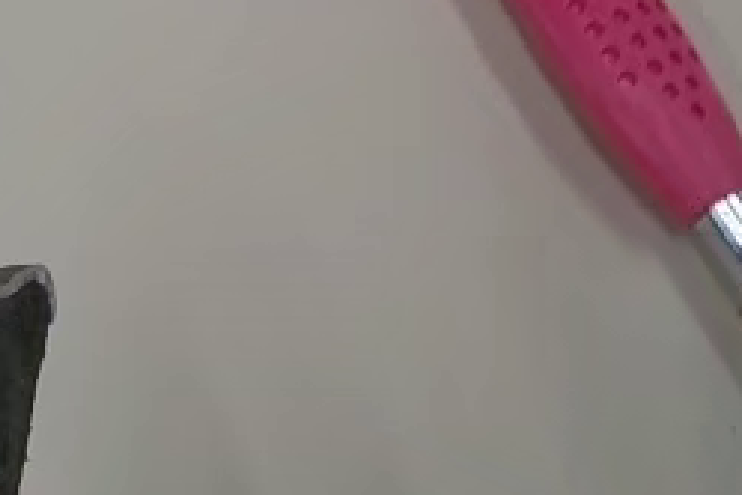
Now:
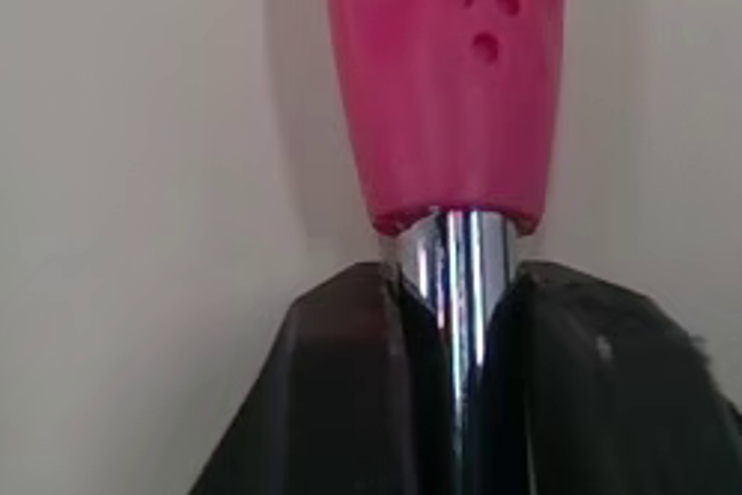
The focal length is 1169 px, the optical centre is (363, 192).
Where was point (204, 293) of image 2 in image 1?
out of view
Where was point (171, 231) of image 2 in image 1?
out of view
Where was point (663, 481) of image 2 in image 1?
on the gripper
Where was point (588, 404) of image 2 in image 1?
on the gripper
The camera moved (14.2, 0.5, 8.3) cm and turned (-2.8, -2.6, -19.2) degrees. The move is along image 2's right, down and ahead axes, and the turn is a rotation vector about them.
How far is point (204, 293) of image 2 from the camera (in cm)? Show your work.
Match in image 1: out of view, so can't triangulate
Estimated depth ≈ 9.9 cm
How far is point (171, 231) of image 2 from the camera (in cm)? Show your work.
Match in image 1: out of view, so can't triangulate
Estimated depth ≈ 10.1 cm
